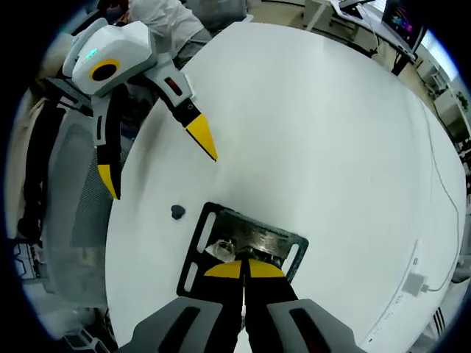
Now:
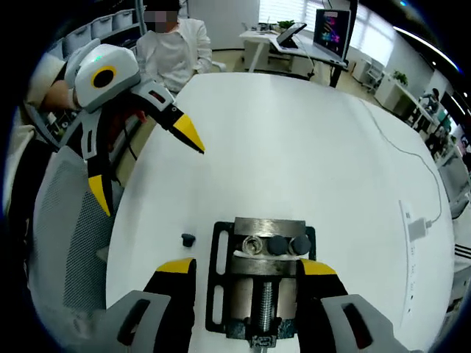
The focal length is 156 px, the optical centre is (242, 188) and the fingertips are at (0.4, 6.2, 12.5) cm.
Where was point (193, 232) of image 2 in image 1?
[184, 205]
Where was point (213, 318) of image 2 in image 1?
[185, 286]
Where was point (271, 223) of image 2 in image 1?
[254, 233]
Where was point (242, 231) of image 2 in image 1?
[223, 230]
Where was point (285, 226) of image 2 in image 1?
[269, 240]
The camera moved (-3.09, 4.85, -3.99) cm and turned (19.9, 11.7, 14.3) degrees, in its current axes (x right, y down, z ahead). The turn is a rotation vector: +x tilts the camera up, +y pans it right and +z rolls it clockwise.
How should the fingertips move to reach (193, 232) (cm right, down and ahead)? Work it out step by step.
In image 1: (184, 205)
Lens distortion: small
Without the rotation = (184, 205) rotated by (-19.9, -11.7, -14.3) degrees = (149, 293)
Shift in y = 293 - 232 = 61 px
Pixels from centre = 293 - 188 = 105 px
Depth = (focal length · move down - pixels from centre · move ahead) / shift = (156 · 4.85 - 105 · (-3.99)) / 61 = (756.6 - (-418.95)) / 61 = 1175.55 / 61 = 19.3 cm
Right of the camera ≈ -6.5 cm
Down from the camera ≈ 5.8 cm
Offset = (right, down, depth) - fingertips = (-6.5, 5.8, 19.3) - (0.4, 6.2, 12.5) = (-6.9, -0.4, 6.8) cm
If I closed now, would that point be between the fingertips? no
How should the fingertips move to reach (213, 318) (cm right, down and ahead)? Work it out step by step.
In image 1: (185, 286)
Lens distortion: large, but it has little effect on this depth
Without the rotation = (185, 286) rotated by (-19.9, -11.7, -14.3) degrees = (162, 434)
Shift in y = 434 - 318 = 116 px
Pixels from centre = 434 - 188 = 246 px
Depth = (focal length · move down - pixels from centre · move ahead) / shift = (156 · 4.85 - 246 · (-3.99)) / 116 = (756.6 - (-981.54)) / 116 = 1738.14 / 116 = 15.0 cm
Right of the camera ≈ -3.8 cm
Down from the camera ≈ 17.2 cm
Offset = (right, down, depth) - fingertips = (-3.8, 17.2, 15.0) - (0.4, 6.2, 12.5) = (-4.2, 11.0, 2.5) cm
If I closed now, would that point be between the fingertips? no
